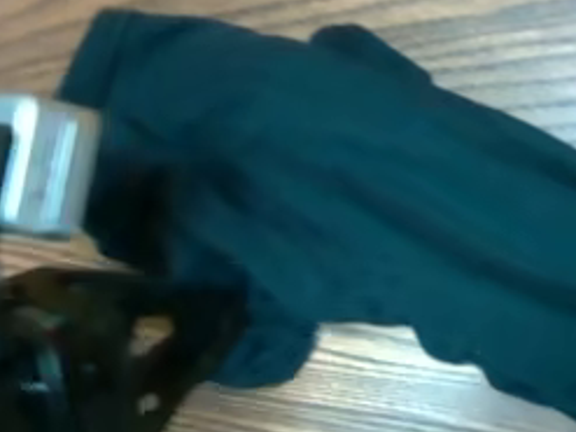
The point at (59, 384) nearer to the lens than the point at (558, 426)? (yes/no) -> Yes.
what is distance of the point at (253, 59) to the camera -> About 31.7cm.
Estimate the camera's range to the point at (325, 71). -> About 30.6cm.
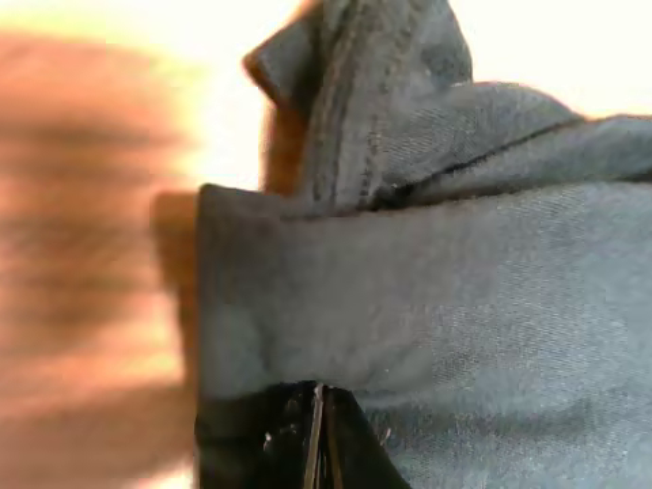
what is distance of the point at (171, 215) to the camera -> About 9.6cm.
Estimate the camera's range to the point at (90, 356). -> About 9.3cm.
